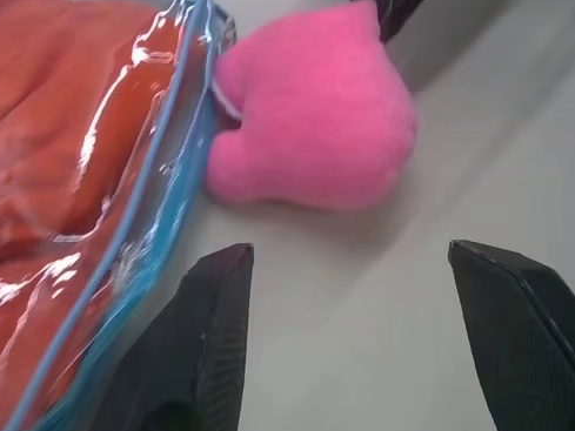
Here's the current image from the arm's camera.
The distance between the camera and the charm located at 314,116 comes out to 172 millimetres.
Point 74,29 sits 202 millimetres from the camera.
From the camera's viewpoint, the closer of point 213,335 and point 373,195 is point 213,335.
Along the camera's viewing axis, point 510,149 is 197 millimetres out.
Measured point to point, the charm located at 314,116 and point 349,261 are 56 millimetres apart.
The photo places point 349,261 at a depth of 174 millimetres.
